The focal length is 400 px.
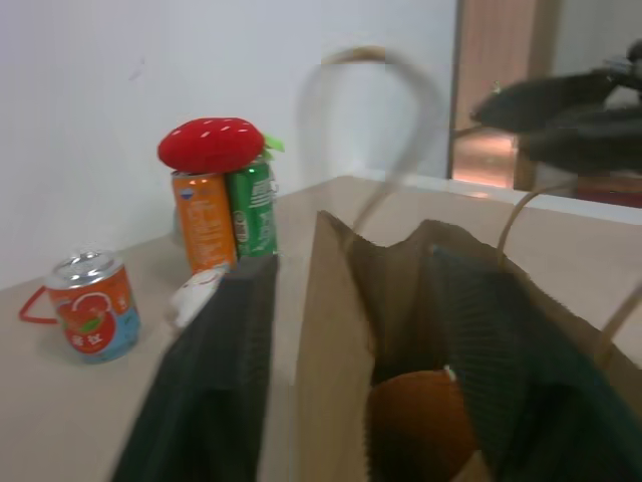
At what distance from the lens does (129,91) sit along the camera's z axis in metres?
0.578

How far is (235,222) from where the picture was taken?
1.555 feet

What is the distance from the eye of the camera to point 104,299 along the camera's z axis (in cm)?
35.7

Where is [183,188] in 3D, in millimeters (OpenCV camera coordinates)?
(-153, -58, 431)

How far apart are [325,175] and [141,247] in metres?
0.426

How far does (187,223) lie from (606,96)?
0.388 meters

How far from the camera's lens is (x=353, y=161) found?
37.13 inches

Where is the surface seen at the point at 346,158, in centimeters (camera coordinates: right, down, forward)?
(5.6, -19.5, 92.4)

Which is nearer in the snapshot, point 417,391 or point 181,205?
point 417,391

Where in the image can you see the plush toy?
(422, 426)

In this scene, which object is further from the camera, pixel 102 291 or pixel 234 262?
pixel 234 262

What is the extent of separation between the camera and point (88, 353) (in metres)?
0.361

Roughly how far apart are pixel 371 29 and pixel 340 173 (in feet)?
1.092

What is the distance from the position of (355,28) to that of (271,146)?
55.8cm

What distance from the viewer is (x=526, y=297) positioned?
0.075 metres

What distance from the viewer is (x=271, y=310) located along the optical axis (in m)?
0.089

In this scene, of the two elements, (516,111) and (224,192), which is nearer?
(516,111)

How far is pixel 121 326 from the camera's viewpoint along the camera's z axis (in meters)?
0.370
